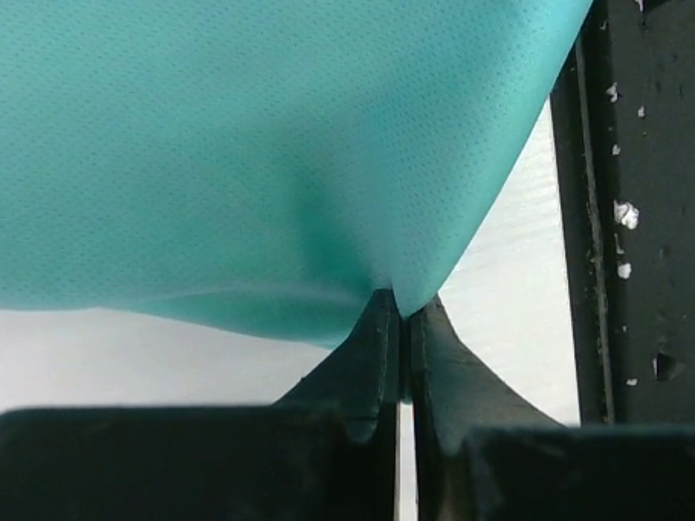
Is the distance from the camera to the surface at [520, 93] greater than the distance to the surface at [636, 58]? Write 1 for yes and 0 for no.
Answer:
0
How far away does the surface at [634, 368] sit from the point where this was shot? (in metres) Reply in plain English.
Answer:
The range from the camera to the surface at [634, 368] is 0.188 m.
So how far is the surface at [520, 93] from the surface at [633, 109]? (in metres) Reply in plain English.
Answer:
From the surface at [520, 93] to the surface at [633, 109] it is 0.052 m.
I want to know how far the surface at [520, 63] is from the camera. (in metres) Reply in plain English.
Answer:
Relative to the camera, the surface at [520, 63] sits at a depth of 0.113 m.
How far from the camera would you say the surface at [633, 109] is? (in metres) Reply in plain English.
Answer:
The distance from the camera to the surface at [633, 109] comes out to 0.147 m.
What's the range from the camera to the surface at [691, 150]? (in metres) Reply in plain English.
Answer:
Relative to the camera, the surface at [691, 150] sits at a depth of 0.152 m.
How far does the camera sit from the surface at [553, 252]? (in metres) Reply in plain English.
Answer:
The distance from the camera to the surface at [553, 252] comes out to 0.169 m.
